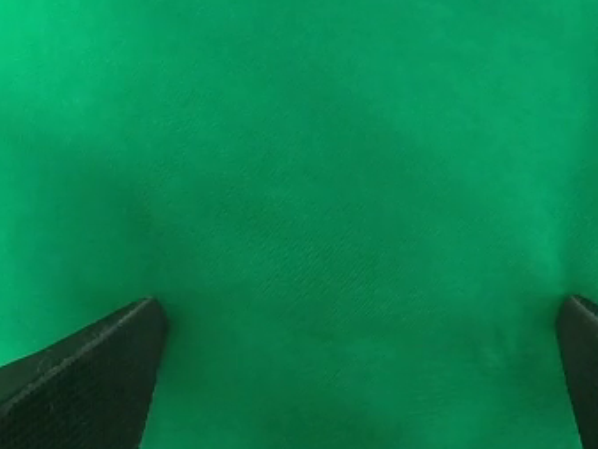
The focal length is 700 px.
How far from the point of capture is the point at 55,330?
16.2cm

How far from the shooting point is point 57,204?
0.154 meters

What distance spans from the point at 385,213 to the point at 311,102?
2.7 centimetres

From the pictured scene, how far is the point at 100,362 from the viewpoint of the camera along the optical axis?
119 mm

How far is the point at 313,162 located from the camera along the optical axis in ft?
0.453

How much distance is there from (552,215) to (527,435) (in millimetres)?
51

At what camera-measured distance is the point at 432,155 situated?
0.137 m

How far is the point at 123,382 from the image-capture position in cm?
13.0

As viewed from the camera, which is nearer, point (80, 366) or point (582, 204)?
point (80, 366)

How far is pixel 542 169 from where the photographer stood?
13.5 cm

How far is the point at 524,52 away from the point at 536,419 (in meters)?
0.080

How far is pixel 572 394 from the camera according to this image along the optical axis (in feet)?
0.458

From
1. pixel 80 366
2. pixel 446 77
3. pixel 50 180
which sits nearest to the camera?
pixel 80 366

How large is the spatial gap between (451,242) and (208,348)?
5.7 cm

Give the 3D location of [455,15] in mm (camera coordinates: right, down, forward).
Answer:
(29, -39, 129)

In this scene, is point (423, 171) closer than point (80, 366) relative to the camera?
No

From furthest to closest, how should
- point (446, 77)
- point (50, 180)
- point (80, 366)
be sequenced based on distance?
point (50, 180) → point (446, 77) → point (80, 366)

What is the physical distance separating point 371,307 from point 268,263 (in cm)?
2.3

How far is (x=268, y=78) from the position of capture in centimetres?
13.8

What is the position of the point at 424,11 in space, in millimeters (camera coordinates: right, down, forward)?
(24, -40, 130)

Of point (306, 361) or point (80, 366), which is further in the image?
point (306, 361)

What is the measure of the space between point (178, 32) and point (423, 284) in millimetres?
71

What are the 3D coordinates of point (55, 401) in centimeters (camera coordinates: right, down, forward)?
(-3.5, 2.5, 10.3)
